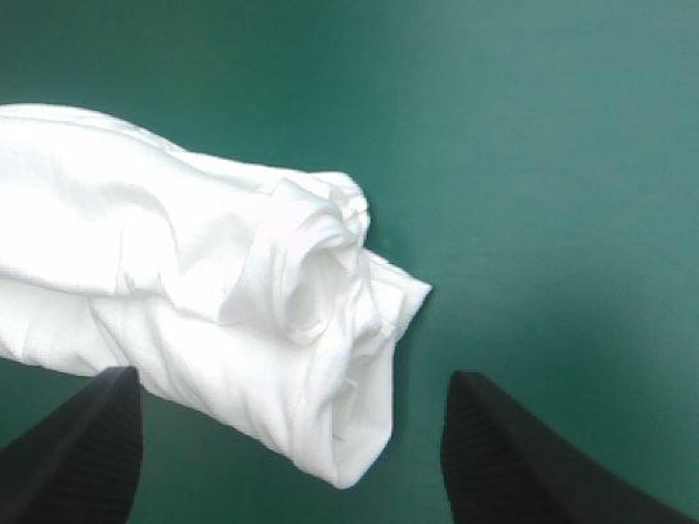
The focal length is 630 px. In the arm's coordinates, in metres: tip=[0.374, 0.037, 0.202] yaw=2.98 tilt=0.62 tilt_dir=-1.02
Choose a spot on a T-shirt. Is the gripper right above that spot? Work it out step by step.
T-shirt: pixel (134, 252)
Spot straight below the gripper: (427, 365)
Offset right in the picture ≈ -0.098 m
Offset up in the picture ≈ 0.039 m
Picture right, in the arm's axes = (cos(yaw), sin(yaw)) = (cos(2.98), sin(2.98)) = (-0.987, 0.161)
Picture up, in the arm's axes = (-sin(yaw), cos(yaw)) = (-0.161, -0.987)
Move = offset right · picture right + offset up · picture up = -0.098 · (-0.987, 0.161) + 0.039 · (-0.161, -0.987) = (0.090, -0.054) m
Target = tip + move = (0.374, 0.037) + (0.090, -0.054) = (0.464, -0.017) m
Length of the move = √(0.090² + (-0.054)²) = 0.105 m
Lined up (within 0.02 m)? 0.105 ≥ 0.02, so no
